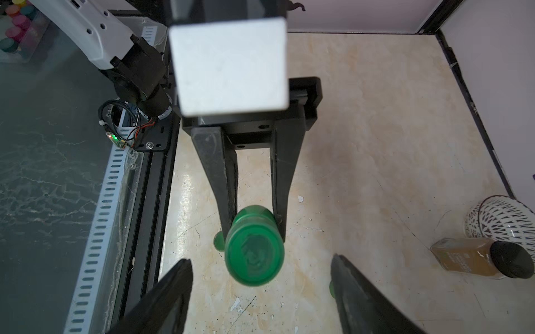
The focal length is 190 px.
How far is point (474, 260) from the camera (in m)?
0.285
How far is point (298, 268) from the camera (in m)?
0.335
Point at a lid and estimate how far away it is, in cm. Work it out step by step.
Pixel: (253, 246)
Edges: (225, 250), (284, 250)
Size in pixels = 284 - 225 = 59 px
Real size ≈ 3.2 cm
Distance = focal length × real size / size in pixels = 190 × 3.2 / 59 = 10.3 cm
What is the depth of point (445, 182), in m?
0.398
